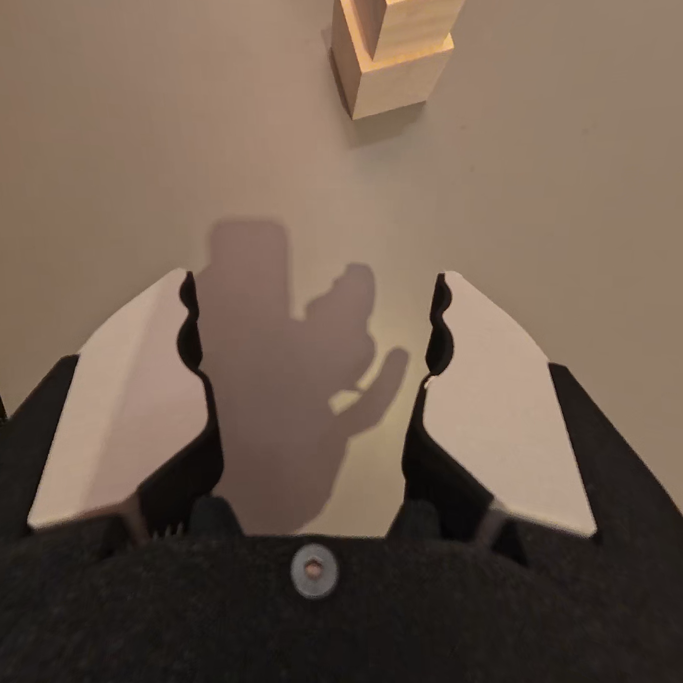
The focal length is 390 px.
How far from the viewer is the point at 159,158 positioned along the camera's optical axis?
0.232 m

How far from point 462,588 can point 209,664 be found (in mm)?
30

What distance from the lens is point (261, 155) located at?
0.237 meters

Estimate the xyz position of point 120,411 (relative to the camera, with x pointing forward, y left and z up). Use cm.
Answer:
(7.4, 4.2, -1.3)

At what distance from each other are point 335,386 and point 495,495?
0.187 meters

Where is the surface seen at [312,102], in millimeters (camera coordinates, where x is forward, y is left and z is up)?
(237, 19, 156)

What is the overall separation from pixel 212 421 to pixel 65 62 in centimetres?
29.0

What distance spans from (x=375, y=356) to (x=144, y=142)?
0.659ft

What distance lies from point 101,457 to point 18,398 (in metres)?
0.235

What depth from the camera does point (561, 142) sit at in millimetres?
251

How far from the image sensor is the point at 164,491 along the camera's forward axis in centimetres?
6.6

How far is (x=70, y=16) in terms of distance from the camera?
221 mm

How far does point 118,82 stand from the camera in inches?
8.92

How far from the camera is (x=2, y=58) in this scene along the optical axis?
0.219 m

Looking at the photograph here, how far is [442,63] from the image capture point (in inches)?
8.04

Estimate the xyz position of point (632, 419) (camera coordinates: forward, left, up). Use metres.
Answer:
(0.266, -0.180, -0.046)

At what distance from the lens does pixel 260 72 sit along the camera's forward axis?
23.3cm
